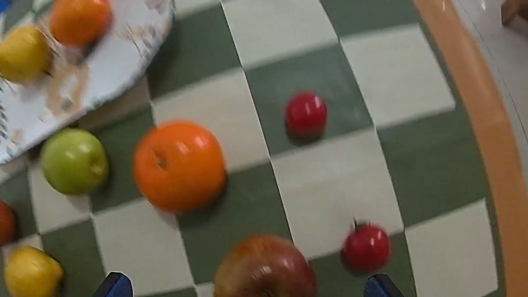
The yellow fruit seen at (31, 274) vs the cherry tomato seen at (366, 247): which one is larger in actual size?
The yellow fruit
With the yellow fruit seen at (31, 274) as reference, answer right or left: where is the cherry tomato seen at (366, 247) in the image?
Right
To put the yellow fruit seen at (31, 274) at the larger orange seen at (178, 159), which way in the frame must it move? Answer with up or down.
Up
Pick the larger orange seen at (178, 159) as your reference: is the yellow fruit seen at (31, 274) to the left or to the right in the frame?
Left
